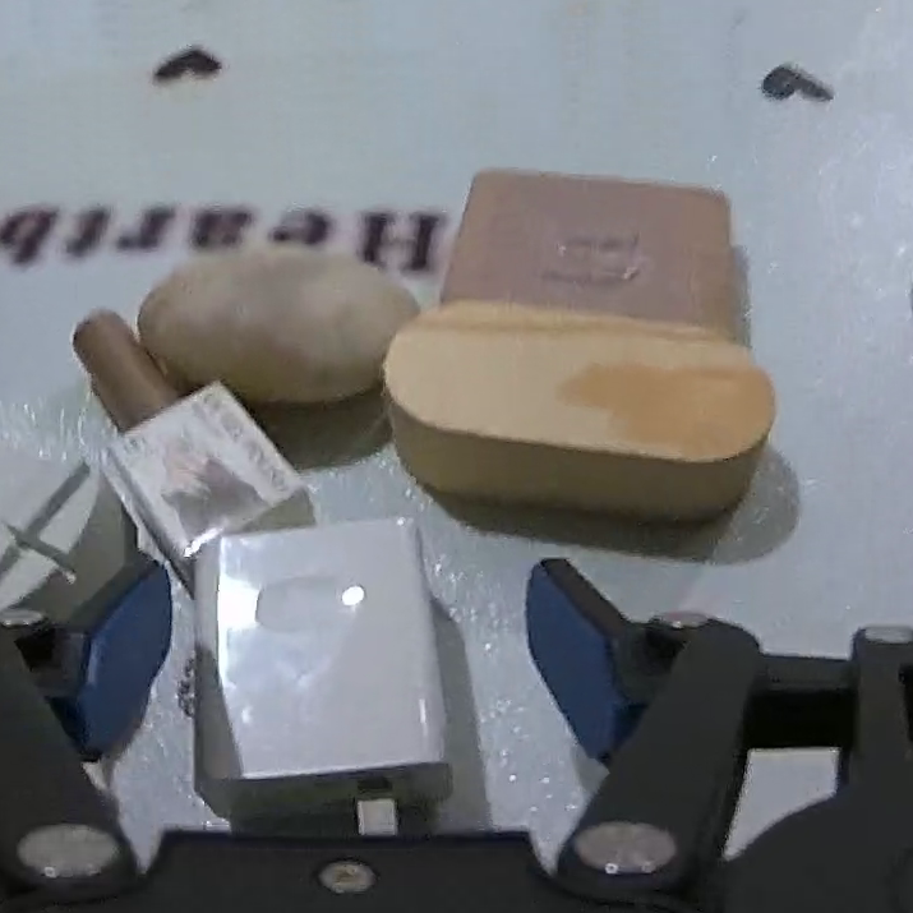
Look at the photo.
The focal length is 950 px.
[request] Can the hand, opened 2 centimetres, get around the white charger block at (317, 686)?
[reply] no
